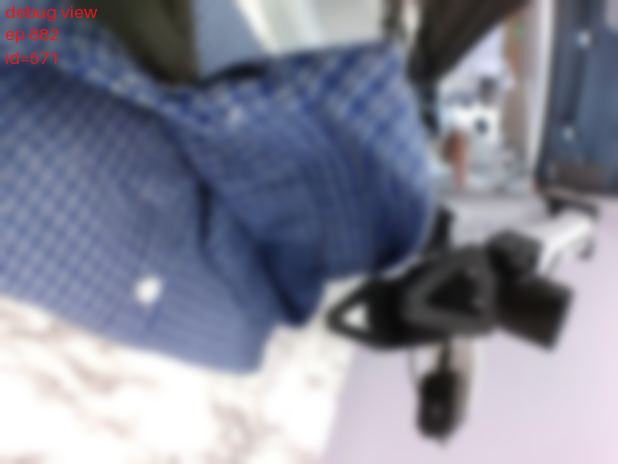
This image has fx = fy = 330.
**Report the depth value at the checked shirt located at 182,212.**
167 mm.

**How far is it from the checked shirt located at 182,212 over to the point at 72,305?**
76 mm.

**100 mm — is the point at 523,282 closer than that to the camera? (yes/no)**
No.

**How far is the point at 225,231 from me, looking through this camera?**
195 mm.

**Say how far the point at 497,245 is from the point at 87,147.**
362 mm.

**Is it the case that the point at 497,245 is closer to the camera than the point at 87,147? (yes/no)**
No.

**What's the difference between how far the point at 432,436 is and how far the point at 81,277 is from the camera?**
99 mm.

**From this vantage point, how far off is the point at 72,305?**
112 mm.

